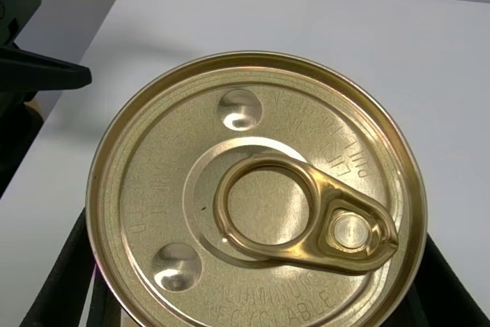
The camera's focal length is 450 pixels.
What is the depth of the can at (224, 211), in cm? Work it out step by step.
Real size ≈ 7.1 cm
Opposite edges: (86, 211), (425, 211)
Apparent size = 425 - 86 = 339 px
Distance from the camera = focal length × real size / apparent size = 450 × 7.1 / 339 = 9.4 cm
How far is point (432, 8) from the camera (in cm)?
46.1
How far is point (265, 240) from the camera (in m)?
0.091
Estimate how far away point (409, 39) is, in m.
0.432
